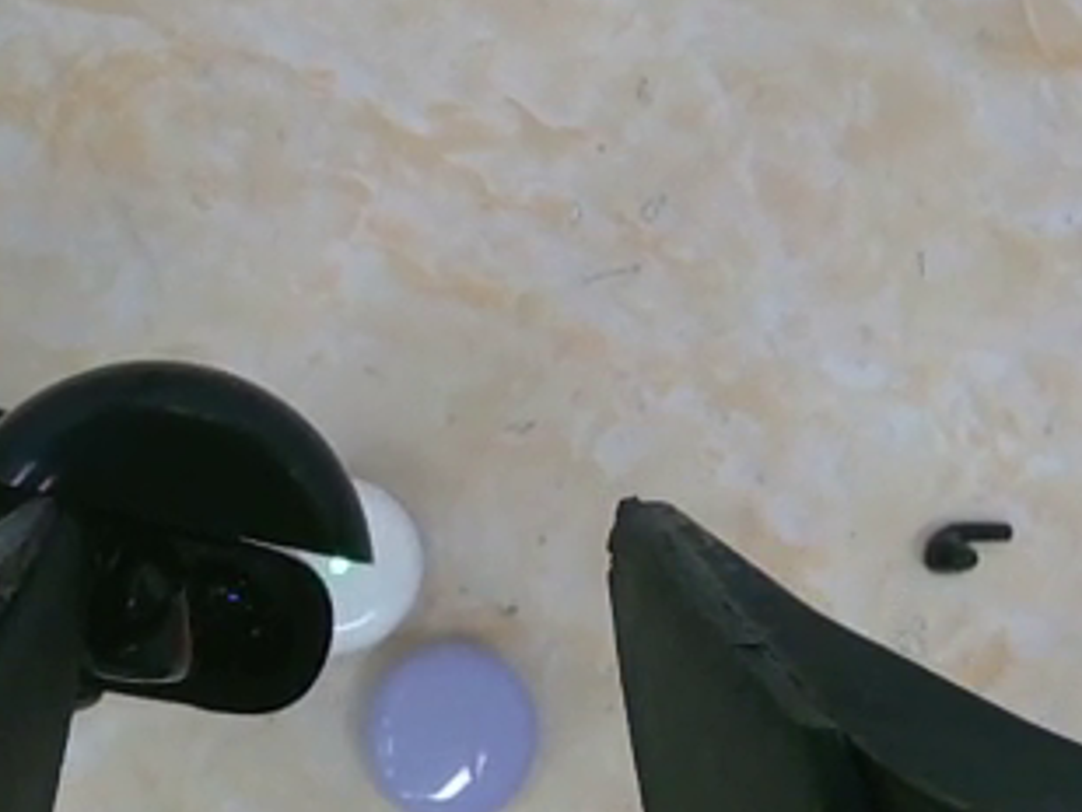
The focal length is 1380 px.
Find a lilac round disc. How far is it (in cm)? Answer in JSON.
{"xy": [453, 715], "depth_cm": 37.7}
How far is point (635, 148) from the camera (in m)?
0.431
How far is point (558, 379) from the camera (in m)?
0.416
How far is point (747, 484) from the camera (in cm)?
42.0
